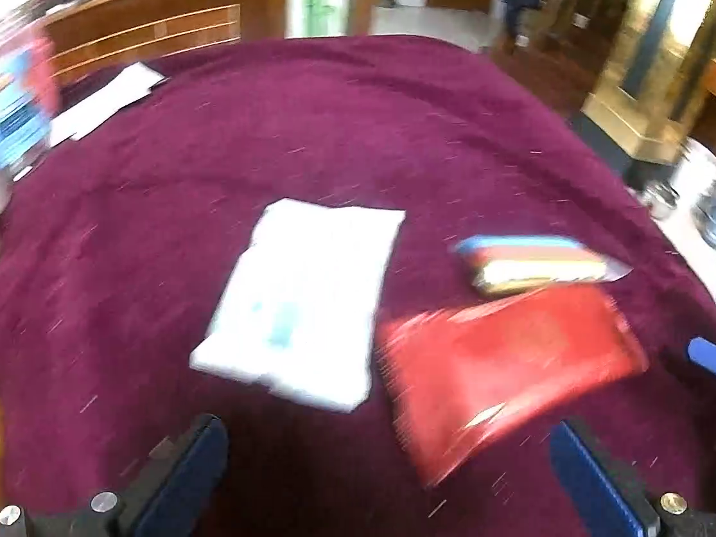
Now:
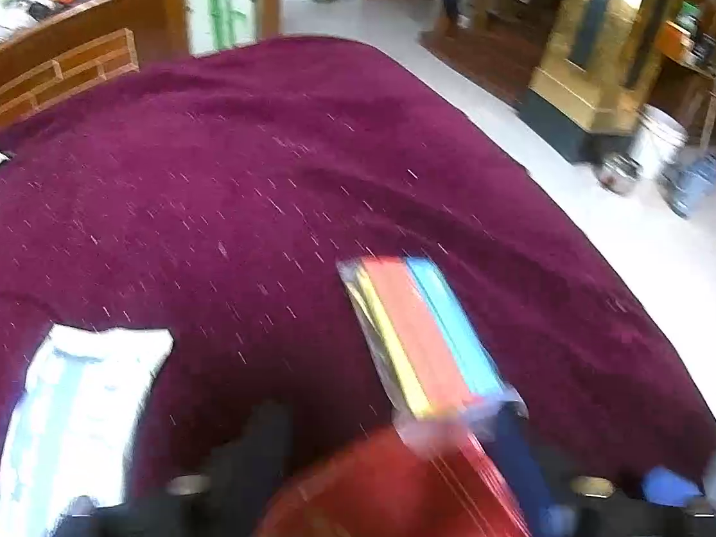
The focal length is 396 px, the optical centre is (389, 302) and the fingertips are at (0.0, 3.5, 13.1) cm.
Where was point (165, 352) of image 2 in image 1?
[401, 224]
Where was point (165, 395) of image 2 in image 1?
[400, 255]
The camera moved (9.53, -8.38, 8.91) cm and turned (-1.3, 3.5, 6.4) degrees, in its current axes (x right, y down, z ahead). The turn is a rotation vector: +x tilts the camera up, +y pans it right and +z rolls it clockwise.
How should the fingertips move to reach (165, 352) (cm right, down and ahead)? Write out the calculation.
Same point in image 1: (401, 224)
Lens distortion: too large to triangulate
Depth by eye ~ 17.3 cm
Right of the camera ~ -11.1 cm
Down from the camera ~ 2.5 cm
From the fingertips = (right, down, depth) - fingertips = (-11.1, 2.5, 17.3) - (0.0, 3.5, 13.1) = (-11.1, -1.0, 4.2) cm
Would closing now pinch that exact spot? no
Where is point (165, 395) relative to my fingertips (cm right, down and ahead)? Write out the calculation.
Same point in image 1: (400, 255)
Lens distortion: too large to triangulate
Depth by eye ~ 16.8 cm
Right of the camera ~ -10.9 cm
Down from the camera ~ 4.5 cm
From the fingertips = (right, down, depth) - fingertips = (-10.9, 4.5, 16.8) - (0.0, 3.5, 13.1) = (-10.9, 1.0, 3.7) cm
Would closing now pinch that exact spot? no
